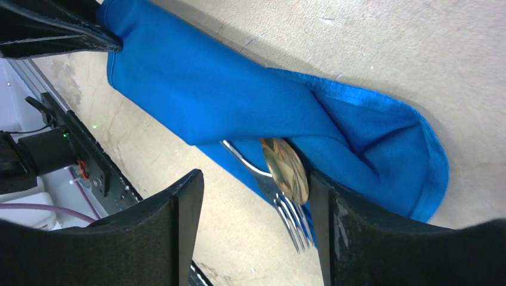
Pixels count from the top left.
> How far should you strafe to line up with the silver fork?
Right: 2cm.
